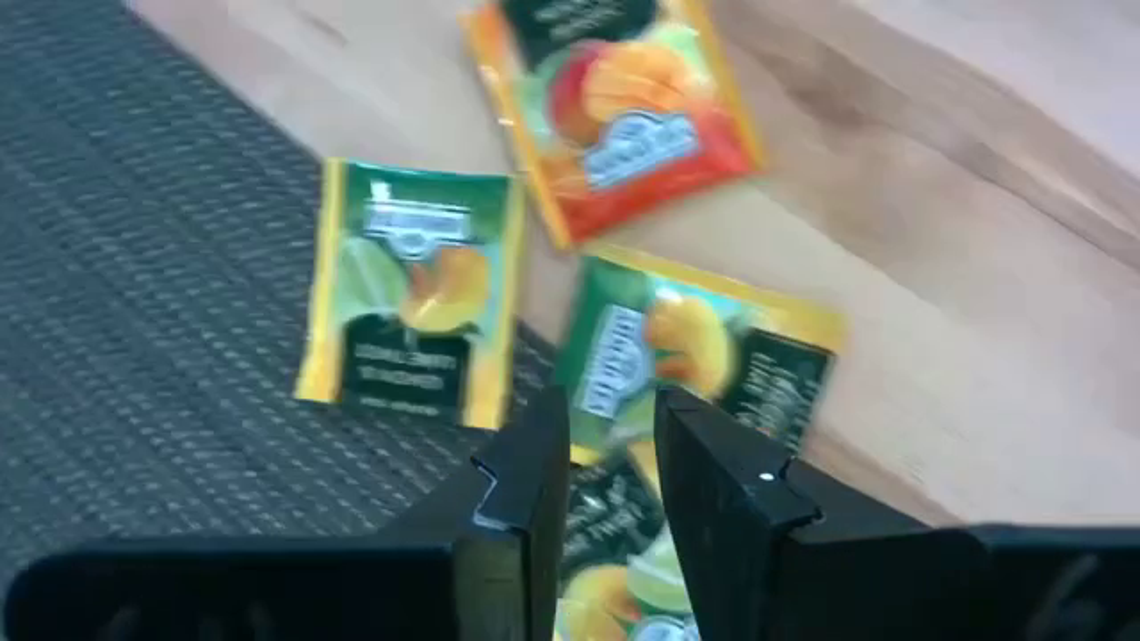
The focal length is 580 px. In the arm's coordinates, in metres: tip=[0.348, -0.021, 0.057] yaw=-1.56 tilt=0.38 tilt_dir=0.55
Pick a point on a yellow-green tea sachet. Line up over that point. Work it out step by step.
Yellow-green tea sachet: pixel (697, 362)
Going straight down, the gripper lands at: (644, 371)
Gap right in the image: about 0.015 m
Gap up in the image: about 0.003 m
Image right, in the arm's axes = (cos(yaw), sin(yaw)) = (cos(-1.56), sin(-1.56)) = (0.011, -1.000)
Image up, in the arm's axes = (-sin(yaw), cos(yaw)) = (1.000, 0.011)
Move = gap right * image right + gap up * image up = 0.015 * (0.011, -1.000) + 0.003 * (1.000, 0.011) = (0.003, -0.015) m
New position = tip + move = (0.348, -0.021) + (0.003, -0.015) = (0.351, -0.036) m
Distance to move = sqrt(0.003^2 + (-0.015)^2) = 0.015 m
Lined up before the move (within 0.02 m)? 0.015 < 0.02, so yes
